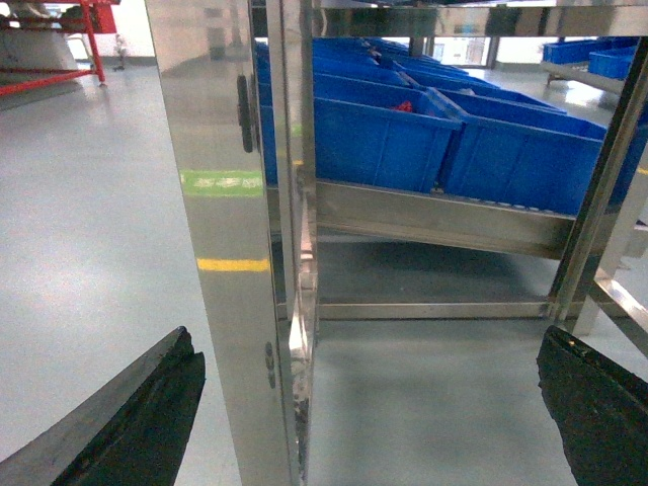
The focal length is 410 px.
Prompt: Does the camera see point <621, 245> from a shorter distance than point <134, 435>? (Y/N)
Response: N

Prompt: Determine whether point <145, 438> is positioned at a distance of less than 0.1 m from the camera. (Y/N)
Response: Y

Prompt: Distance of point <451, 199> from the lens? Use m. Reply in plain English.
Response: I'd say 0.85 m.

Prompt: Say which is more distant from the camera: point <136, 388> or point <533, 299>. Reply in plain English.
Response: Point <533, 299>.

Prompt: In this picture, how far from the camera is point <181, 408>? Use m. Reply in plain English.
Response: Somewhere near 0.09 m.

Prompt: Calculate the distance from point <136, 388> to point <145, 438>. Use m. Reply in plain English.
Response: Somewhere around 0.01 m.

Prompt: What's the length of the vector from point <451, 199> to point <134, 435>? Use m. Reply in plain English.
Response: Approximately 0.84 m.

